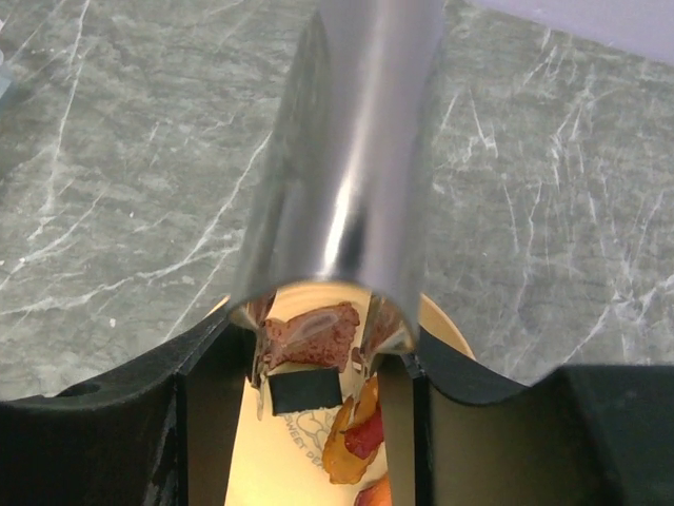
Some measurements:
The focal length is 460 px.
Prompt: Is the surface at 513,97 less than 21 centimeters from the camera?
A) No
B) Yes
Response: A) No

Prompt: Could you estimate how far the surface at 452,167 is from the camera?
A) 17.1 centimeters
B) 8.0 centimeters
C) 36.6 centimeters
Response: C) 36.6 centimeters

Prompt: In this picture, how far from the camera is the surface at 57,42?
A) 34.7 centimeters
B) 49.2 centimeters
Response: A) 34.7 centimeters

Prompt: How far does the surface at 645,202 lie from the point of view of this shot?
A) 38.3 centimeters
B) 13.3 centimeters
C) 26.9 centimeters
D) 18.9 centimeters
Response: A) 38.3 centimeters

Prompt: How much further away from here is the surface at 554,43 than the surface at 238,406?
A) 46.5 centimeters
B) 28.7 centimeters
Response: B) 28.7 centimeters

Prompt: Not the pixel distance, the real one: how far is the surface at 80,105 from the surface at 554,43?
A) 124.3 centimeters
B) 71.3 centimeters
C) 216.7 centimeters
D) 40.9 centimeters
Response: D) 40.9 centimeters

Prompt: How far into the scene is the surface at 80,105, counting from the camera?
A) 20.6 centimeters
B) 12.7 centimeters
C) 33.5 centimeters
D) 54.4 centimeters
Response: C) 33.5 centimeters

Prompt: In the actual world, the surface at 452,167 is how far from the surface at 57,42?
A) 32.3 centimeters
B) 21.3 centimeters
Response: A) 32.3 centimeters

